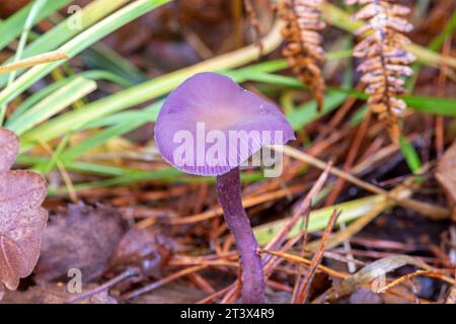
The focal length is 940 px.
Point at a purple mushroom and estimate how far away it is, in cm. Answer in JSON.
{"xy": [220, 151], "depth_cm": 23.2}
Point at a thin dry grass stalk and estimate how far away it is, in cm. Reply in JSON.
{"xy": [315, 261], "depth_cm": 27.3}
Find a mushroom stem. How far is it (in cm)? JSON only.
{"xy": [242, 236], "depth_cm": 26.4}
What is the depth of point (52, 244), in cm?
29.4
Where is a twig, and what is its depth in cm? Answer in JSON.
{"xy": [369, 186], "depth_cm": 31.9}
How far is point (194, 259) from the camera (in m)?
0.301
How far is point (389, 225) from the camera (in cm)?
32.7
